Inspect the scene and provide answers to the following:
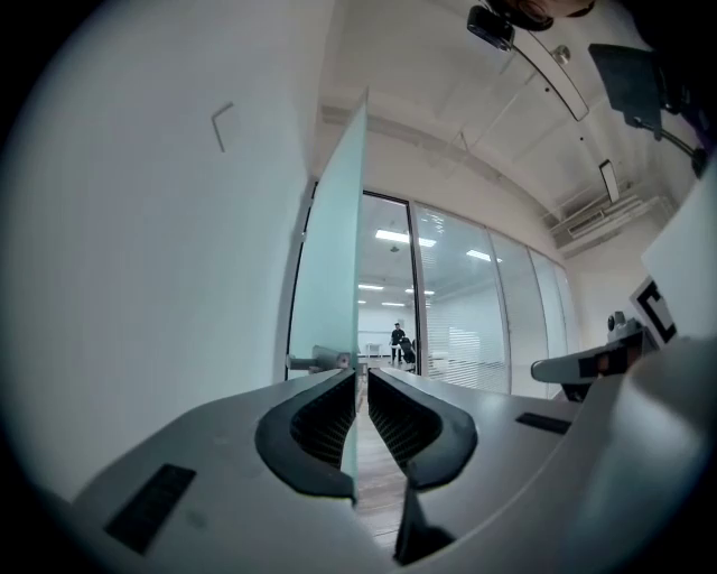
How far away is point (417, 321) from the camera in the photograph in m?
1.164

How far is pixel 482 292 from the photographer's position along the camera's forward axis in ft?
4.576

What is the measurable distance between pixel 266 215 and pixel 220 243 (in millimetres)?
315

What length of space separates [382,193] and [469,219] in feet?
3.447

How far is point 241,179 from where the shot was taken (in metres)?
0.356

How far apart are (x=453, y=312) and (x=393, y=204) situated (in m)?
1.061

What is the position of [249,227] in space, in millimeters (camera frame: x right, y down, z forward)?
(-361, -188, 470)

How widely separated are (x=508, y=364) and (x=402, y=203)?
1.870 metres

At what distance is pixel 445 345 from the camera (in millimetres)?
1158

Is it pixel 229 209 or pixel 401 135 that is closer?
pixel 229 209

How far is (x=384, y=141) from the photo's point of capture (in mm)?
1628

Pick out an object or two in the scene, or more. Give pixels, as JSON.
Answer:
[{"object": "handle", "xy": [318, 360]}, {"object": "pale green pane", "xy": [335, 259]}]

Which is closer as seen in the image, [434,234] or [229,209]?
[229,209]

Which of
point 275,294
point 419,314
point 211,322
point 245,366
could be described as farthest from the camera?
point 419,314

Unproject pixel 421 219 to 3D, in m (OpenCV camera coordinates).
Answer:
(0.551, -0.607, 1.440)

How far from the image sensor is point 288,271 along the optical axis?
1010 millimetres

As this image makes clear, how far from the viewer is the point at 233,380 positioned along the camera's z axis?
406 millimetres

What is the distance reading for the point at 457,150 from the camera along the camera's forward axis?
1671 mm
